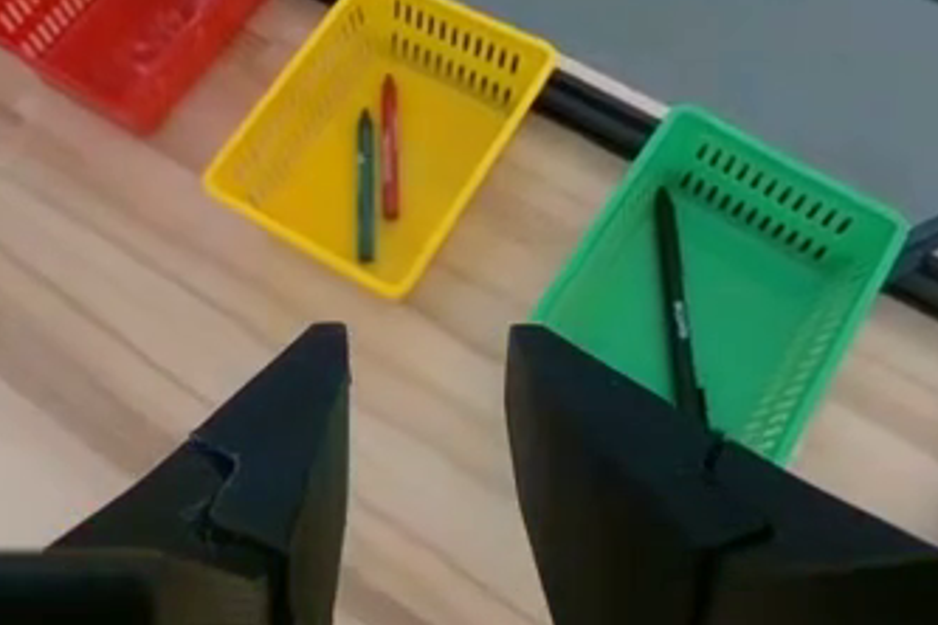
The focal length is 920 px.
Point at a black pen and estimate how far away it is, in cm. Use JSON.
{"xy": [680, 342], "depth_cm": 43.0}
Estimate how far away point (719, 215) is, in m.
0.458
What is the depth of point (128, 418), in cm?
44.4
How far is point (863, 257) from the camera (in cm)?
41.3
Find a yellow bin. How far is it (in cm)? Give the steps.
Location: (466, 66)
Opposite edges: (300, 245), (455, 3)
Span in pixels = sqrt((455 - 300)^2 + (245 - 3)^2) = 287 px
True span: about 14.9 cm
Depth = focal length * true span / span in pixels = 920 * 14.9 / 287 = 47.8 cm
